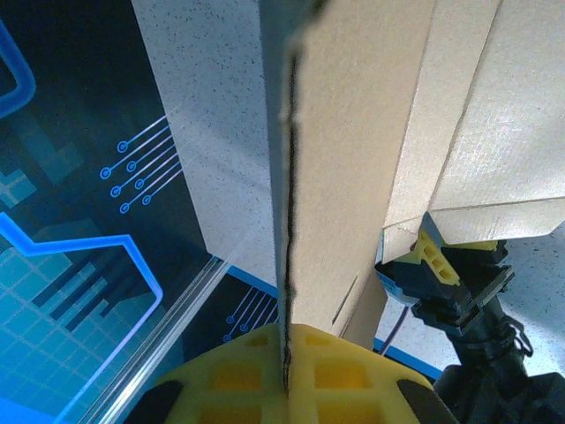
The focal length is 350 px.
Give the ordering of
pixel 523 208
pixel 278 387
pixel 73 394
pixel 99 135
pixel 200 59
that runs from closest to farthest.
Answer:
pixel 278 387
pixel 523 208
pixel 200 59
pixel 99 135
pixel 73 394

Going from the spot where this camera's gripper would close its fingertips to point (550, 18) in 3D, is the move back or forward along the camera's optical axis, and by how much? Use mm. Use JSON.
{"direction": "forward", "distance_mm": 74}

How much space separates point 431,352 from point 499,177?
1.594ft

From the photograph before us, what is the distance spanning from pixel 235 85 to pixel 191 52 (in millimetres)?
66

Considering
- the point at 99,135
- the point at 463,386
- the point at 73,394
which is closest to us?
the point at 463,386

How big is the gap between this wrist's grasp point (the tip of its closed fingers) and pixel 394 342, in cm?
63.9

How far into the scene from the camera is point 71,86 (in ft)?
1.260

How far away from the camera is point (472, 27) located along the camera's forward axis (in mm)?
170

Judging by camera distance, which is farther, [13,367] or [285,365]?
[13,367]

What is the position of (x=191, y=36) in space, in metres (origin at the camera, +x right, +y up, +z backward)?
(-0.106, 0.205, -0.393)

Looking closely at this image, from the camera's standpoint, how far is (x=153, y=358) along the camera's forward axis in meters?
0.709

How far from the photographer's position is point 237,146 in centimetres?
48.8

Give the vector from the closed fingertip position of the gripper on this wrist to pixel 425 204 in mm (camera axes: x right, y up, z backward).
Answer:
(104, 43, -165)

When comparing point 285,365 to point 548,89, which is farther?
point 548,89

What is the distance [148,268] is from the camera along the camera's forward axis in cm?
63.8

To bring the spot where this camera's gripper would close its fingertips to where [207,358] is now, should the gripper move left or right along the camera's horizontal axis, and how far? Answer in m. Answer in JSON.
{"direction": "left", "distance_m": 0.017}

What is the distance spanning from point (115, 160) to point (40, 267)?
0.167 m

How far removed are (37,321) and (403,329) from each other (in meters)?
0.568

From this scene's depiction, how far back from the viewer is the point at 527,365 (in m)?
0.501

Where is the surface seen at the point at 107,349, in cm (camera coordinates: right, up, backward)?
(-32.0, -24.3, -62.1)

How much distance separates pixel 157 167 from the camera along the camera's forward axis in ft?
1.818

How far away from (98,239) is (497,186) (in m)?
0.502

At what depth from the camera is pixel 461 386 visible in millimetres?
312

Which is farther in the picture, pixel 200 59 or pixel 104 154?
pixel 104 154

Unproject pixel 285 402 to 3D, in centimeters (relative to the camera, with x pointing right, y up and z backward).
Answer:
(0.0, -3.2, -5.9)

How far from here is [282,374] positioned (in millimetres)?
66

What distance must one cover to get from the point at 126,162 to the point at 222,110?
0.162m
